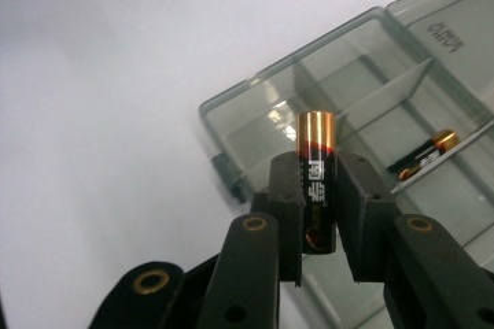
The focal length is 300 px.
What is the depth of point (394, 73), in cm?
21.4
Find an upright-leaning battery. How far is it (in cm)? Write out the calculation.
Location: (316, 135)
Edge pixels: (315, 111), (317, 252)
Size in pixels = √((317 - 315)² + (252 - 111)²) = 141 px
Actual size ≈ 4.4 cm
Depth = focal length × actual size / size in pixels = 300 × 4.4 / 141 = 9.4 cm
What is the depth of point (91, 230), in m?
0.191
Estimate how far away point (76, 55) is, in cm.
23.8
